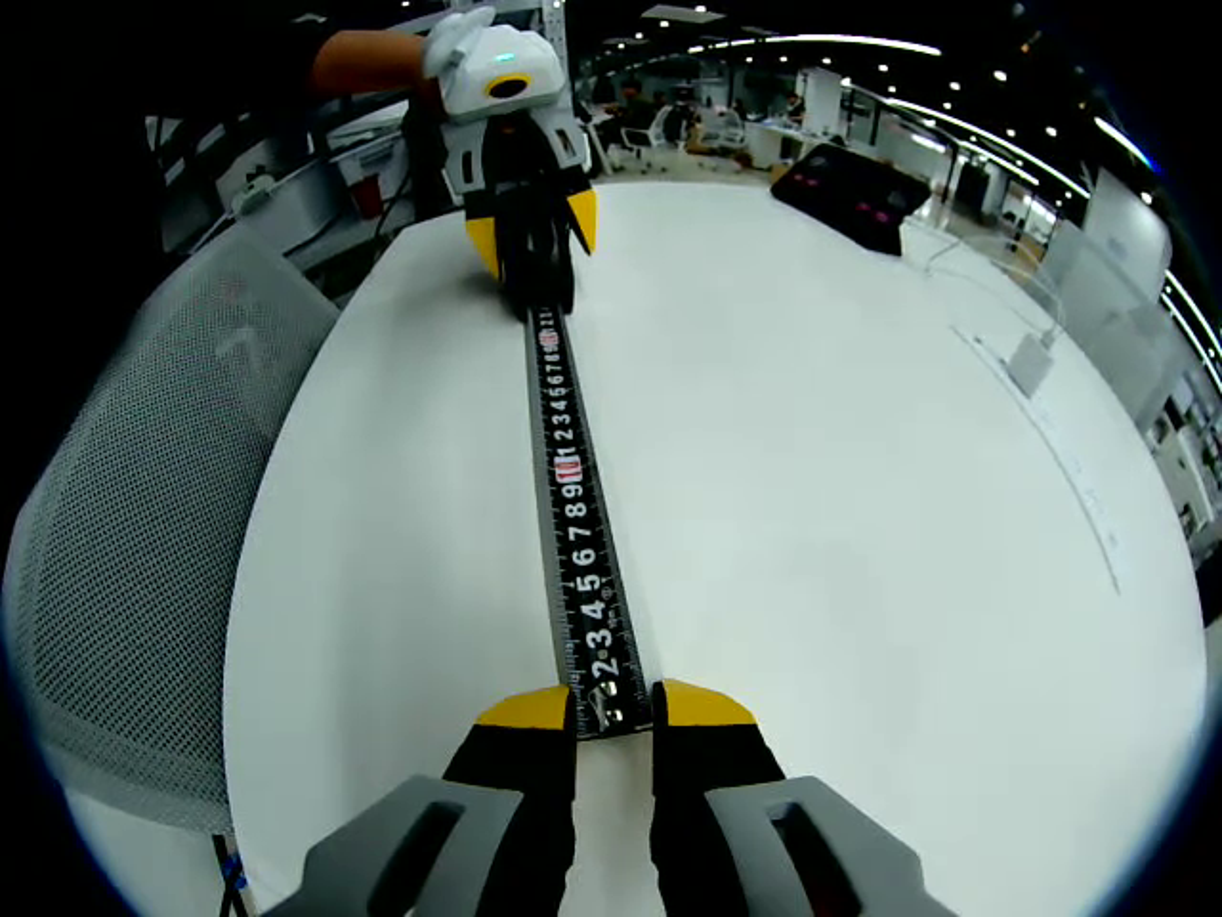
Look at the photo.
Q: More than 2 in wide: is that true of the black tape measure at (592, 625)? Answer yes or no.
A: no
